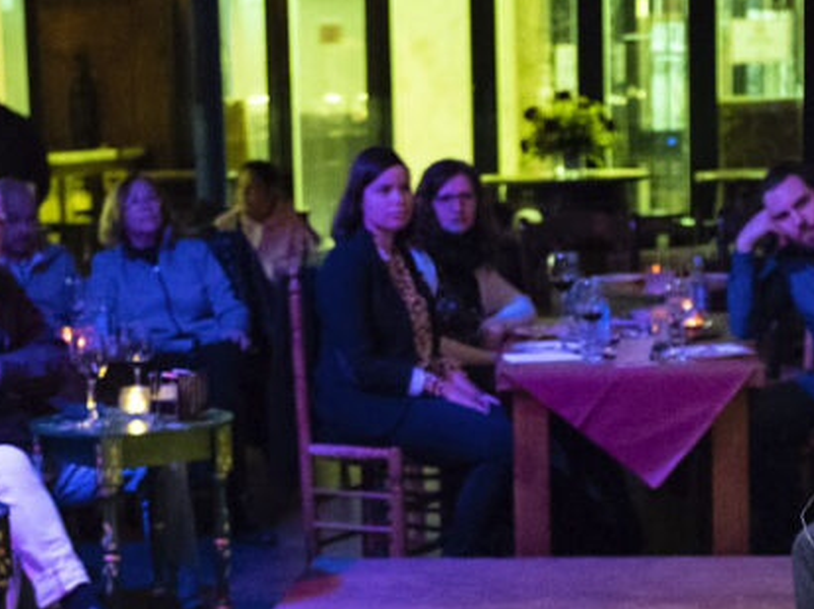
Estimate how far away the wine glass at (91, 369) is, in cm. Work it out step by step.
Edges: (72, 324), (98, 419)
True size ≈ 26.4 cm
Size in the image = √((98 − 72)² + (419 − 324)²) = 98 px
Focal length ≈ 2160 px
Distance = focal length × true size / size in the image = 2160 × 26.4 / 98 = 581.9 cm
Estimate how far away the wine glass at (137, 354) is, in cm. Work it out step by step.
Edges: (134, 324), (134, 383)
True size ≈ 15.6 cm
Size in the image = 383 − 324 = 59 px
Distance = focal length × true size / size in the image = 2160 × 15.6 / 59 = 571.1 cm
